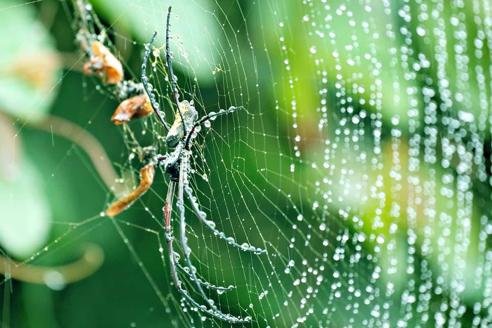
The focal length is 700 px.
Question: Camera-to-spider located at x=180, y=178 range? Tell me briefly.
Answer: Close to 19.0 cm.

Question: Quick one: depth of the curled dry leaf located at x=134, y=194? Tell me briefly.
Answer: 23.1 cm from the camera.

Question: Which one's further back, point x=183, y=26 or point x=236, y=267? Answer in a sentence.
Answer: It's point x=236, y=267.

Question: Tell me the distance from the viewpoint to point x=247, y=30. Answer in a sentence.
Answer: Its depth is about 30.5 cm.

Question: What's the camera depth reading for point x=43, y=49? Answer in a sentence.
Answer: That's 27.2 cm.

Question: What is the direct line distance between the spider located at x=180, y=178 and the curled dry leaf located at x=134, y=194? Tell me briefly.
Answer: roughly 4.5 cm

